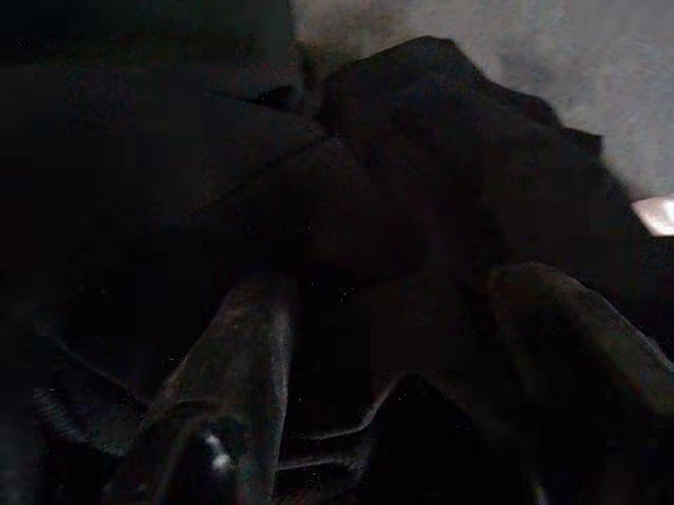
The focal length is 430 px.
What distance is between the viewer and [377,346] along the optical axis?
0.308 feet

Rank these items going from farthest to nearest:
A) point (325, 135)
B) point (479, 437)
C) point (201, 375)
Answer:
1. point (325, 135)
2. point (479, 437)
3. point (201, 375)

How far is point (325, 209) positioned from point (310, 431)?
53 mm

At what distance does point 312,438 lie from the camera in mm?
89

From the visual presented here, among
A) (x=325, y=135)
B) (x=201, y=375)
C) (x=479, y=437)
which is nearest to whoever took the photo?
(x=201, y=375)

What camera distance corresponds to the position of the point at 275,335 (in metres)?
0.074

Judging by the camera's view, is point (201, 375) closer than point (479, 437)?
Yes

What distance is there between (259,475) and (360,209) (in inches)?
2.79

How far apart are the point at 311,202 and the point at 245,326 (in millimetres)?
46

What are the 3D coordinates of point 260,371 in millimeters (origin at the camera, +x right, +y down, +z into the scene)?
(-11, 19, 66)

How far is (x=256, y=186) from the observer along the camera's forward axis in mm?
104

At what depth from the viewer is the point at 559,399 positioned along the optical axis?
0.244 ft

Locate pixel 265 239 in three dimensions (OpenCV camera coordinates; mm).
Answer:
(-16, -2, 102)

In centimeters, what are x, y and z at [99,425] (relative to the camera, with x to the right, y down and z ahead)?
(-4.8, 3.6, 8.7)

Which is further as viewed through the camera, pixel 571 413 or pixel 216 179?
pixel 216 179

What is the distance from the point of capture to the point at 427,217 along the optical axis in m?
0.123

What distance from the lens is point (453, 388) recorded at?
3.39 inches

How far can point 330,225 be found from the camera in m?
0.109

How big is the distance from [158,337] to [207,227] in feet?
0.085

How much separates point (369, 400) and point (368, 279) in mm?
31

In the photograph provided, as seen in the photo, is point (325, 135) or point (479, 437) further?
point (325, 135)

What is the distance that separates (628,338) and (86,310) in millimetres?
99

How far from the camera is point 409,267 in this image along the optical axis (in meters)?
0.112
